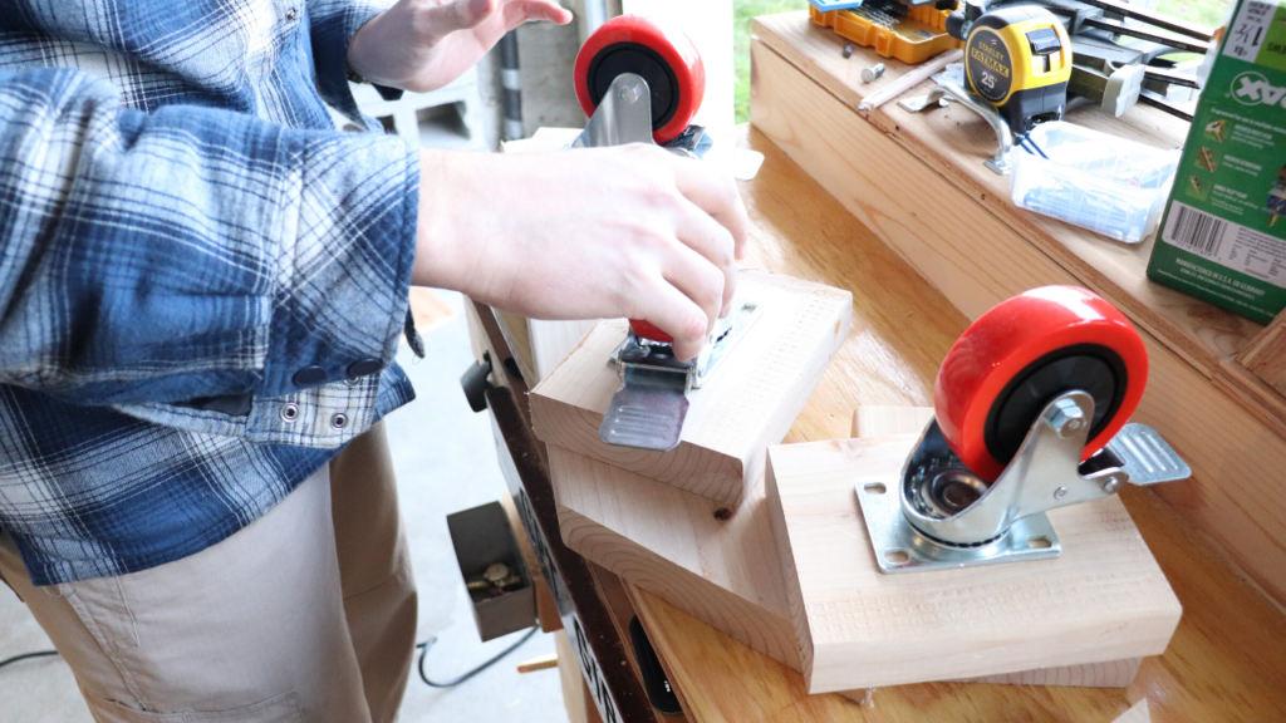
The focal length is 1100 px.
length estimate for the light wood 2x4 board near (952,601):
0.163 m
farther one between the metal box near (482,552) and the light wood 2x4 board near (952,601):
the metal box
